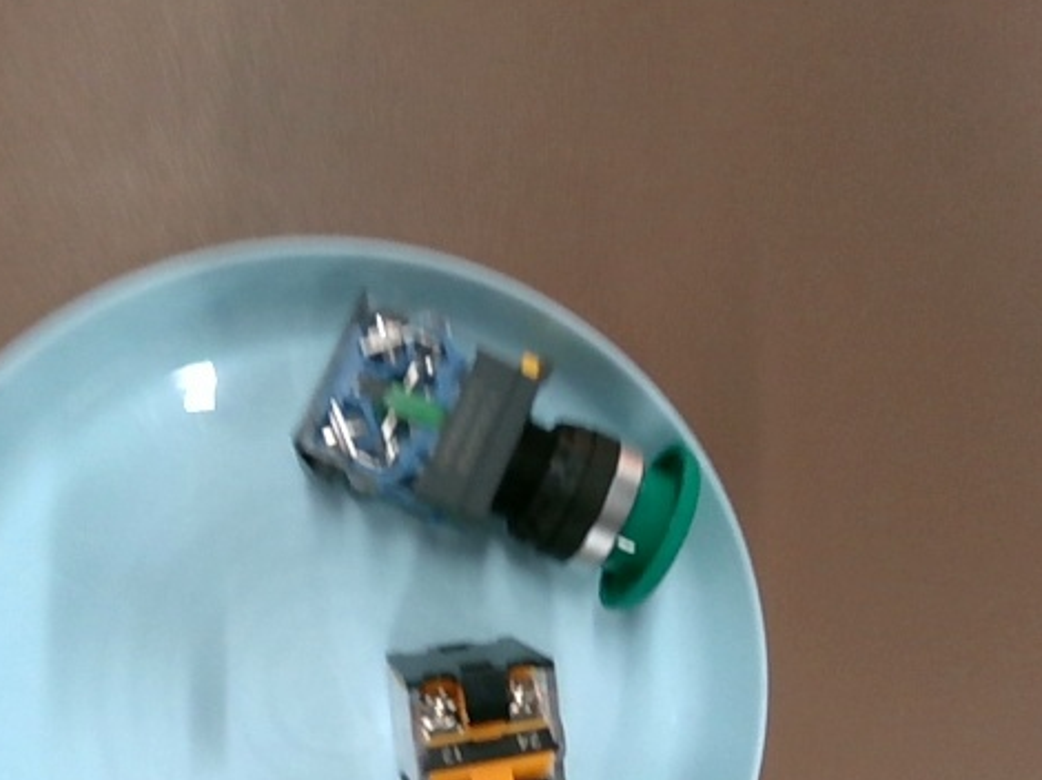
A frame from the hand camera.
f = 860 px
Report the longest visible dimension of the green cap at pixel (659, 519). I need it in mm. Answer in JSON.
=> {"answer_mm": 35}
Hey, how wide's the green cap at pixel (659, 519)? I need it in mm. Answer in JSON.
=> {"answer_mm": 12}
